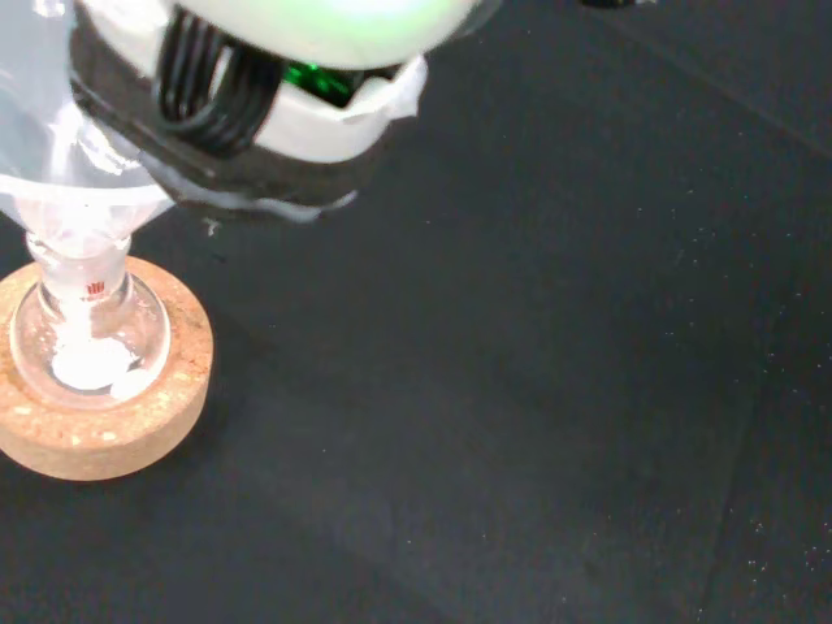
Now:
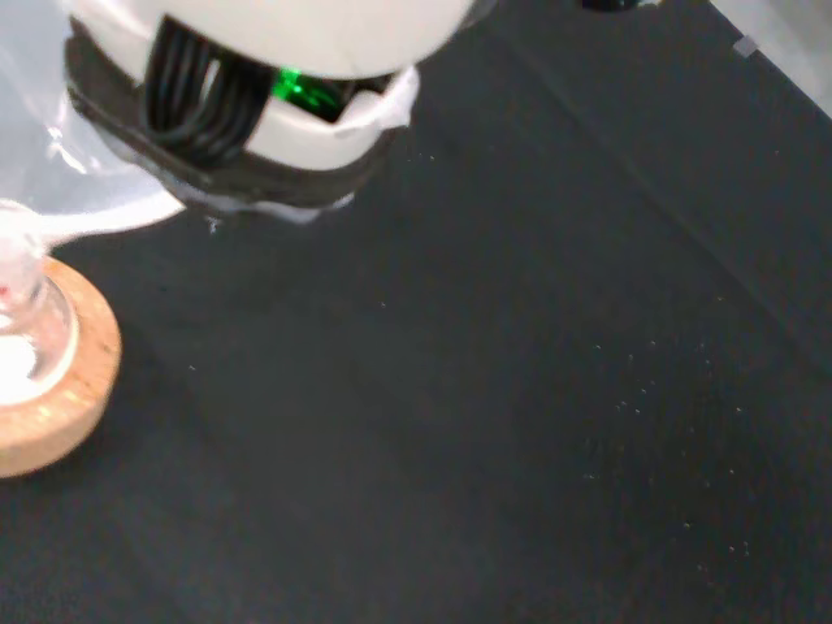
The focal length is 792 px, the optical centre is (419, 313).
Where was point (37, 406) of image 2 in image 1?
[154, 393]
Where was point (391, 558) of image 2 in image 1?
[512, 449]
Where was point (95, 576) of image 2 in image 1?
[253, 534]
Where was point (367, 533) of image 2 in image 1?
[483, 433]
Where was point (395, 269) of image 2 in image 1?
[430, 181]
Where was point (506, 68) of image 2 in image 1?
out of view
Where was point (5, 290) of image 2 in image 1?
[99, 286]
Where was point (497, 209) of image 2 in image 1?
[508, 96]
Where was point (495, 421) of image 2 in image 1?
[569, 300]
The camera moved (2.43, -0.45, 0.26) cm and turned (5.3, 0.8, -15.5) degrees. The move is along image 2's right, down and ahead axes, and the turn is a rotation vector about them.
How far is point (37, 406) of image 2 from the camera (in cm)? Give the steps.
Match in image 1: (154, 393)
Lens distortion: small
Corrected for the turn = (154, 393) rotated by (-5.3, -0.8, 15.5) degrees = (117, 391)
Parallax in x = 117 - 37 = 80 px
Pixels from centre = 117 - 419 = -302 px
Depth = (focal length * move right - pixels from centre * move ahead) / parallax = (792 * 2.43 - (-302) * 0.26) / 80 = (1924.56 - (-78.52)) / 80 = 2003.08 / 80 = 25.0 cm
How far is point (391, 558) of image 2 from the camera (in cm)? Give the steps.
Match in image 1: (512, 449)
Lens distortion: small
Corrected for the turn = (512, 449) rotated by (-5.3, -0.8, 15.5) degrees = (452, 544)
Parallax in x = 452 - 391 = 61 px
Pixels from centre = 452 - 419 = 33 px
Depth = (focal length * move right - pixels from centre * move ahead) / parallax = (792 * 2.43 - 33 * 0.26) / 61 = (1924.56 - 8.58) / 61 = 1915.98 / 61 = 31.4 cm
